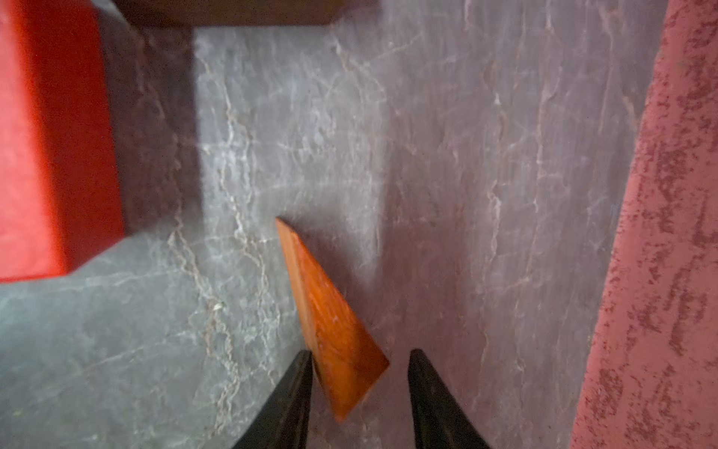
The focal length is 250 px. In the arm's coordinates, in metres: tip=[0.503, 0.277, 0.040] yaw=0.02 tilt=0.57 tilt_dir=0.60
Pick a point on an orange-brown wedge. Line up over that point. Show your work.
Orange-brown wedge: at (350, 360)
Spot straight below the gripper: (334, 333)
Error right in the image ≈ -0.008 m (measured parallel to the ground, though from here the point appears right of the landing spot)
Error up in the image ≈ 0.009 m (measured parallel to the ground, though from here the point appears below the landing spot)
Image right, in the arm's axes = (cos(yaw), sin(yaw)) = (cos(0.02), sin(0.02)) = (1.000, 0.020)
Image up, in the arm's axes = (-sin(yaw), cos(yaw)) = (-0.020, 1.000)
Move = error right × image right + error up × image up = -0.008 × (1.000, 0.020) + 0.009 × (-0.020, 1.000) = (-0.008, 0.009) m
Target = tip + move = (0.503, 0.277) + (-0.008, 0.009) = (0.495, 0.286) m
Distance to move = √((-0.008)² + 0.009²) = 0.012 m
Already lined up (within 0.02 m)? 0.012 < 0.02, so yes
